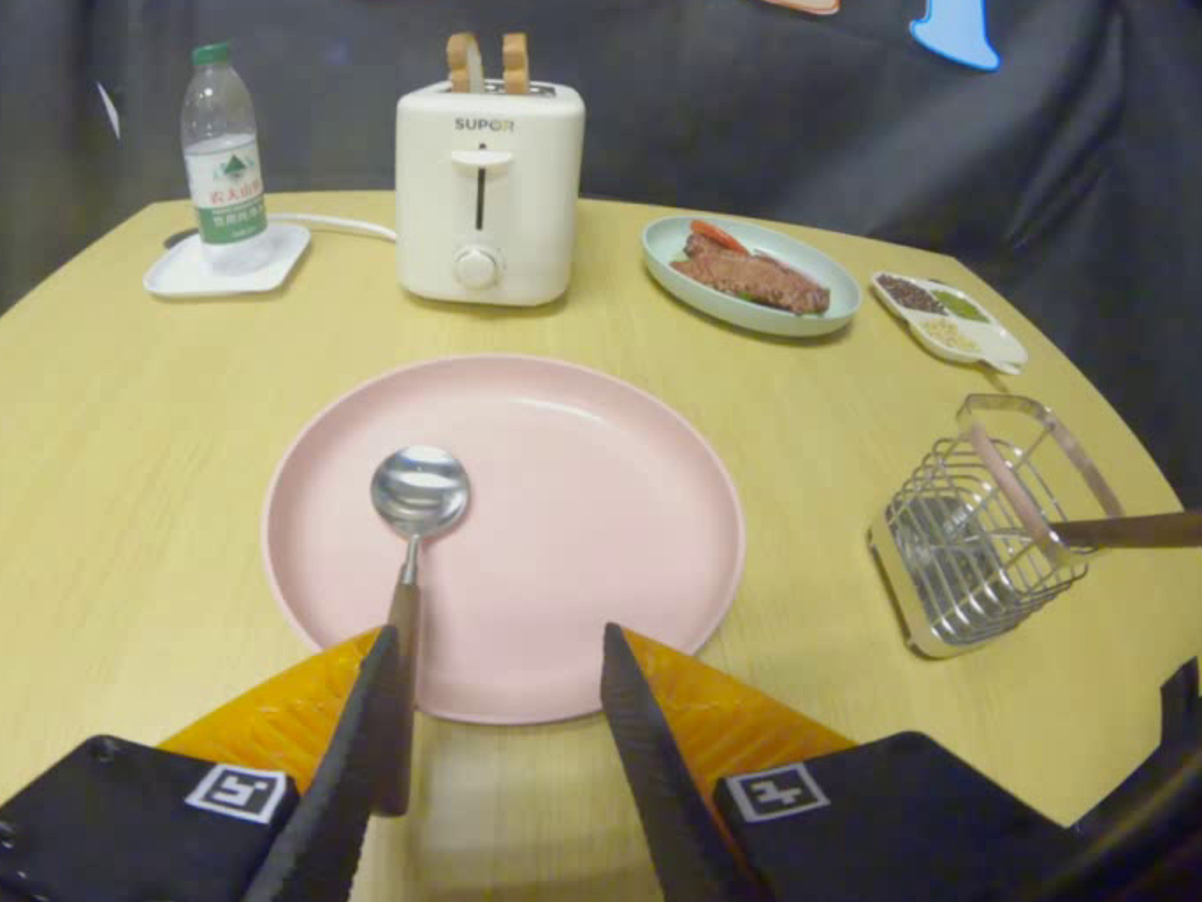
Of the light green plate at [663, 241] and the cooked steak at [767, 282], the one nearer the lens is the cooked steak.
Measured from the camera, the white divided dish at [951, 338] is 42.8 cm away.
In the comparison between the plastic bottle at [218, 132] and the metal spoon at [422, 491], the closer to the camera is the metal spoon.
